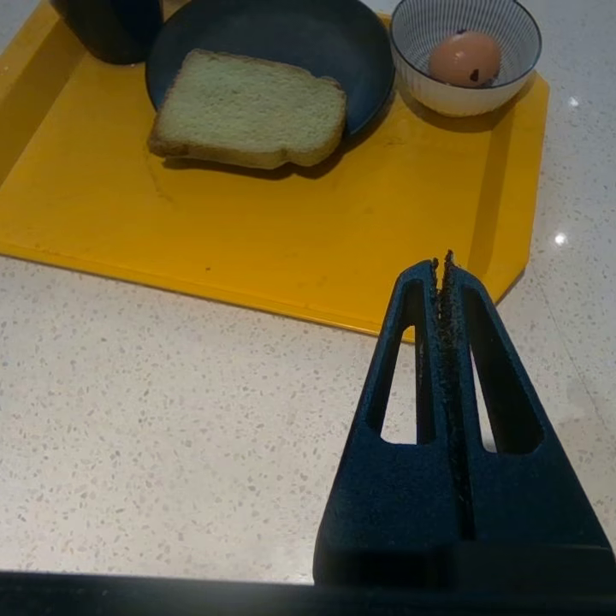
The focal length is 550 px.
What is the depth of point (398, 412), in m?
0.350
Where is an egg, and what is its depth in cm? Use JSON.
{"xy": [463, 65], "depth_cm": 42.6}
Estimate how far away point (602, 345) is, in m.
0.376
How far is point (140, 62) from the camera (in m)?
0.465
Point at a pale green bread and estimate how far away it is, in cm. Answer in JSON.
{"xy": [250, 114], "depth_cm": 40.6}
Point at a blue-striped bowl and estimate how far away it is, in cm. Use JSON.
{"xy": [425, 26], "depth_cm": 43.5}
